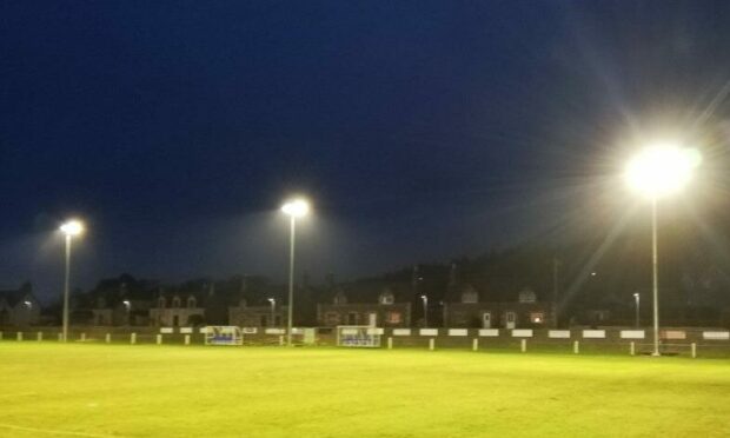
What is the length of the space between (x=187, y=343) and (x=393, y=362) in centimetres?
3453

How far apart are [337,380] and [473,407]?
9.03 meters

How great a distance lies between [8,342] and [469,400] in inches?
2490

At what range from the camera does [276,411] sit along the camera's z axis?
60.3 feet

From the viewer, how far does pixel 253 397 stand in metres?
21.6

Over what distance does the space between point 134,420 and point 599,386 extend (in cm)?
1439

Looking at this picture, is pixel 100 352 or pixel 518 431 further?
pixel 100 352

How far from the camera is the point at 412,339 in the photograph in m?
66.8

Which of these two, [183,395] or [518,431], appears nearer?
[518,431]

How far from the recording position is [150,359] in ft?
138

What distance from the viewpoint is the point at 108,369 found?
33.5 meters

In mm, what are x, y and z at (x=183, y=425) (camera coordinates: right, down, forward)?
(-3210, 3647, 16062)

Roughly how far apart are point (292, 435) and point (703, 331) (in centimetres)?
5589

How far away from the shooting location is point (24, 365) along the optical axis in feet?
117

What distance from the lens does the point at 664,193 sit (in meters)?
66.1

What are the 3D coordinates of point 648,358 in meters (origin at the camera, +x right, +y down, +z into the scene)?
(15.34, 7.56, 49.31)

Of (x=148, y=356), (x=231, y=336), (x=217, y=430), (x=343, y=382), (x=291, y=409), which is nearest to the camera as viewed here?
(x=217, y=430)

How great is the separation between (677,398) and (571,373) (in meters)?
10.0

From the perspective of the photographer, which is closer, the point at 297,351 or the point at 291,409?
the point at 291,409

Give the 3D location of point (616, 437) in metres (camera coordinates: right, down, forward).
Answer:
(4.17, 3.63, 15.11)

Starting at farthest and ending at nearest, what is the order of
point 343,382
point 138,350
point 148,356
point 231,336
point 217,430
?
point 231,336
point 138,350
point 148,356
point 343,382
point 217,430

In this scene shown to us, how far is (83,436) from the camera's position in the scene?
14.5 meters

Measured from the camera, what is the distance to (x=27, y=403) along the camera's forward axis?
781 inches
